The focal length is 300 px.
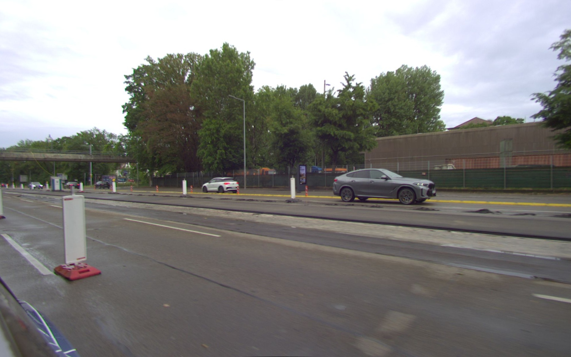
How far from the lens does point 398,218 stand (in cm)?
925

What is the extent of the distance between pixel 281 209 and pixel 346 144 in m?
16.3

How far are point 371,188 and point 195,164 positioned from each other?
4431 centimetres

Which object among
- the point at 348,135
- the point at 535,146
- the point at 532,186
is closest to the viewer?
the point at 532,186

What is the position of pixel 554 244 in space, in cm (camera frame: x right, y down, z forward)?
(546, 130, 592)

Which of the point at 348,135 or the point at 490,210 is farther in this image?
the point at 348,135

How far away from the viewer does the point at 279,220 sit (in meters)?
10.3

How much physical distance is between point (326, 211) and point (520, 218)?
5.95 m

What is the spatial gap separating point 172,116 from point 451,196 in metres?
38.1

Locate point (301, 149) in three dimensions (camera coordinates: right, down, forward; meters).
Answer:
(2.44, -3.24, 35.48)

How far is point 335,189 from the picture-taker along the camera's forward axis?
15.6 metres

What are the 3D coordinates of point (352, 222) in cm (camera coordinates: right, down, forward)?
(225, 138, 931)

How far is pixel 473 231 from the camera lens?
7.22 meters

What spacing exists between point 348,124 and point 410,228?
21898mm

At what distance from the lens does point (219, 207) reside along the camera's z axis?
14750mm

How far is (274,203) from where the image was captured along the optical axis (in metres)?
15.3

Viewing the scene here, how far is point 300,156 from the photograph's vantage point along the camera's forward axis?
33742 millimetres

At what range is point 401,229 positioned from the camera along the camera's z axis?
794 centimetres

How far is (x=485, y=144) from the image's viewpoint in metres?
38.4

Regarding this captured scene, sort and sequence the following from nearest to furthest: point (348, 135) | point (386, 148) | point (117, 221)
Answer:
point (117, 221)
point (348, 135)
point (386, 148)

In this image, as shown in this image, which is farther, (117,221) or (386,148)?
(386,148)

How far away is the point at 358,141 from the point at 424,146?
64.1 ft

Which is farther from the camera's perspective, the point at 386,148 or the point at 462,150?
the point at 386,148
